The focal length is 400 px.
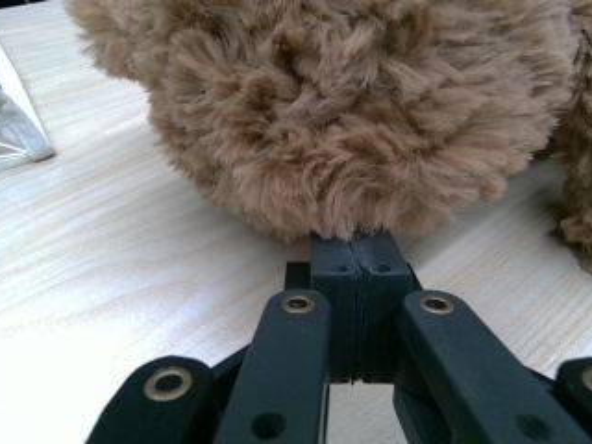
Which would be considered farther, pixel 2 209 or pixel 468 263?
pixel 2 209

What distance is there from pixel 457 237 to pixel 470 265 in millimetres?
14

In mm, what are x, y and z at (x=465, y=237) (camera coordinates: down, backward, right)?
(6, -161, 69)

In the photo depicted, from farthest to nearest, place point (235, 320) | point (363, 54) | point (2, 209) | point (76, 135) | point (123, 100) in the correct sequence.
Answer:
point (123, 100), point (76, 135), point (2, 209), point (235, 320), point (363, 54)

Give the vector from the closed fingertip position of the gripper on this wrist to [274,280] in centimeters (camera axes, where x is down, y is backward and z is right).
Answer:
(1.5, -3.5, -2.1)

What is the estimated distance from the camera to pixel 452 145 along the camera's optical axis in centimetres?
9.1

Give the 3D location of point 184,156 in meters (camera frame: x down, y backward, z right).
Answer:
(-0.018, -0.111, -0.031)

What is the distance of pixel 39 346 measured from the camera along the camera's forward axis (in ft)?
0.424

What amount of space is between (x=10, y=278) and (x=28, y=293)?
1.2cm

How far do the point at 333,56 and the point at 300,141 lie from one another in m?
0.019

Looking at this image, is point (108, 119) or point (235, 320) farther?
point (108, 119)

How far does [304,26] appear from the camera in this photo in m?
0.082

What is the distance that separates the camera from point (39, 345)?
130mm

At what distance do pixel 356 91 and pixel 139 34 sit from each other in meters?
0.054

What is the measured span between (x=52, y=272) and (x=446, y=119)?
0.474ft

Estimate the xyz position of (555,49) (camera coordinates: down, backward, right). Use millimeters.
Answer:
(-40, -89, 59)

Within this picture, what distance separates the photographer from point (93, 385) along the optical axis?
0.394ft

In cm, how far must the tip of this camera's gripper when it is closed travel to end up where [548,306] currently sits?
8.2

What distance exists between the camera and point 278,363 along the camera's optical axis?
0.058 m

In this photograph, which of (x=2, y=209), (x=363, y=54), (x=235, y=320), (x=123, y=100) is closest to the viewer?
(x=363, y=54)

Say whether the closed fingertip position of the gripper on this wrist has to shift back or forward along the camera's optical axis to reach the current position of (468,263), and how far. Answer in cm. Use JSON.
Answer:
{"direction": "forward", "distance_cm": 3.9}

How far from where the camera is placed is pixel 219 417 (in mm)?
61

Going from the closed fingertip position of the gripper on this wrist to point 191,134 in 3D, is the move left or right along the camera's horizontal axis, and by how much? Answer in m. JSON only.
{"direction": "left", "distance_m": 0.040}

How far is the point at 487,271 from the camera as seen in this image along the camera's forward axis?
0.148 meters

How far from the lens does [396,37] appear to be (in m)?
0.081

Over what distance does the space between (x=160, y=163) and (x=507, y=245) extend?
15.9cm

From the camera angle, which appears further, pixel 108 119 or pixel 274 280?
pixel 108 119
